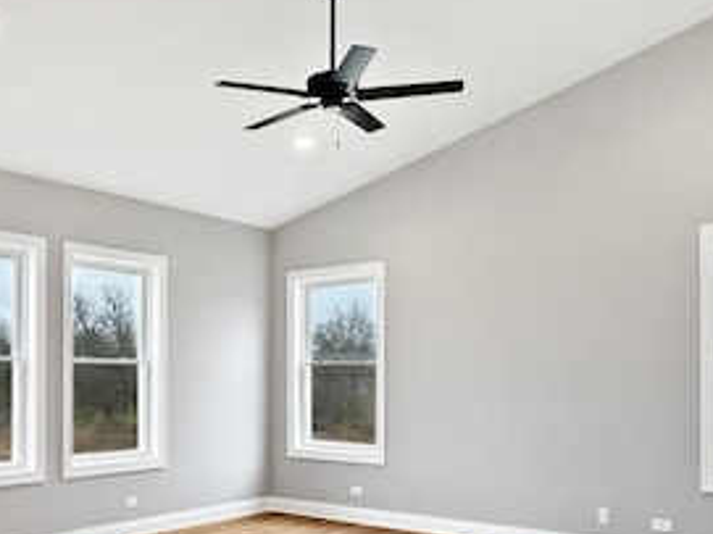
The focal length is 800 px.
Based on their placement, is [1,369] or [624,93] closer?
[1,369]

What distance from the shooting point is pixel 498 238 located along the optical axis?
22.6 ft

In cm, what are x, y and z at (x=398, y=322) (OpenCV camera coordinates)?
(32, 51, 726)

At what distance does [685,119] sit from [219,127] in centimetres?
325

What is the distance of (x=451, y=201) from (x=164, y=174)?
2.42 m

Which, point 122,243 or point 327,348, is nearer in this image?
point 122,243

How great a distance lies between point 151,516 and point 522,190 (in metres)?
4.03

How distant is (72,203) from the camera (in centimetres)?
608

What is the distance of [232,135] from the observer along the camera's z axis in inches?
238

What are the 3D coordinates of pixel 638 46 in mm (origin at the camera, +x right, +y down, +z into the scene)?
(1896, -1510, 6400)

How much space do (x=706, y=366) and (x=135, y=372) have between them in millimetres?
4272

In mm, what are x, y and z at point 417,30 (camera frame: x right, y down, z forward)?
(318, -1436, 5351)

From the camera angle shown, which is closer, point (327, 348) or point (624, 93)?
point (624, 93)

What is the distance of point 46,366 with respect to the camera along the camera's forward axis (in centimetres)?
575

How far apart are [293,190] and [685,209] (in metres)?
3.03

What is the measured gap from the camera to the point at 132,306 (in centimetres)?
672

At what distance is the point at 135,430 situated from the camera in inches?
259

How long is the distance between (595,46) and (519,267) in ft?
5.44

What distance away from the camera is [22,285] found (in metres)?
5.74

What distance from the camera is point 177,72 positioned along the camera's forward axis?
16.7ft

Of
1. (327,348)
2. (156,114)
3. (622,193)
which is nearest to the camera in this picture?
(156,114)

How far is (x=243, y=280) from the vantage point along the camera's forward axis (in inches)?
305

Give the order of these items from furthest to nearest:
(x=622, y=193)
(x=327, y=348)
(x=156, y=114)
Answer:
1. (x=327, y=348)
2. (x=622, y=193)
3. (x=156, y=114)
